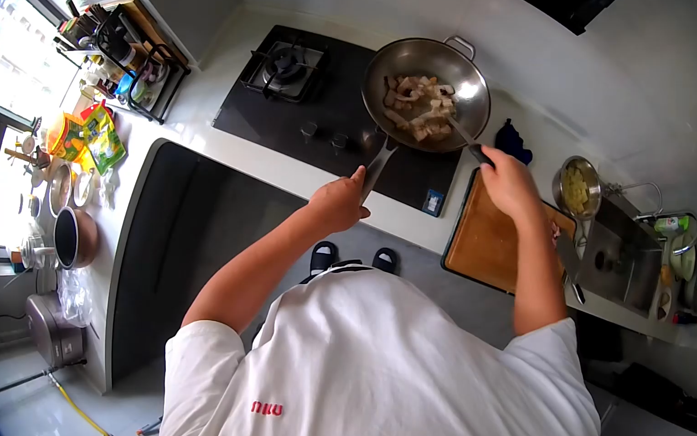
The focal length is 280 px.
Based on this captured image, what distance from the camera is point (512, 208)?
0.37 metres

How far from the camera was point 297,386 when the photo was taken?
0.21m

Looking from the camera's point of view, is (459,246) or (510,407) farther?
(459,246)

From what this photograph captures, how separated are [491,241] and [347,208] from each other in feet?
1.56

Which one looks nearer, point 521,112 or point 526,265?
point 526,265

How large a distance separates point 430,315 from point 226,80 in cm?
90.0

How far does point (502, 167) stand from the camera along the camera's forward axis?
0.39 m

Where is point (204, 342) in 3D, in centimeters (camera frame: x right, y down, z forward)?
(-17.5, 14.7, 27.9)

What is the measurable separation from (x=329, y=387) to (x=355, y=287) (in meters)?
0.20

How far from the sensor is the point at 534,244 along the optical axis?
1.125ft

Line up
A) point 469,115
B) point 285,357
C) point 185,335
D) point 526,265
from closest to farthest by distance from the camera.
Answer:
point 285,357, point 185,335, point 526,265, point 469,115

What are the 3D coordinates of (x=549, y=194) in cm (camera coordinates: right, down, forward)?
(63.8, -7.5, 72.6)

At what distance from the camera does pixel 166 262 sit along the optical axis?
110.7cm

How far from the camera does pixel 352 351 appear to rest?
267mm

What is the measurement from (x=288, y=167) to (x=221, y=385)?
1377 mm

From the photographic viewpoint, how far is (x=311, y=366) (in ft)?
0.79

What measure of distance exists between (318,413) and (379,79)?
0.69 meters

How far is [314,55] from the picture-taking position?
800 millimetres

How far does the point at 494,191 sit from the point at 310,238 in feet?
0.97

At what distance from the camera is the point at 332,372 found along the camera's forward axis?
0.23m

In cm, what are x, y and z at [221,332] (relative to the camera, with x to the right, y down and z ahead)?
(-16.0, 14.1, 30.1)

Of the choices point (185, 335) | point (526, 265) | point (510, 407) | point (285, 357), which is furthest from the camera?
point (526, 265)
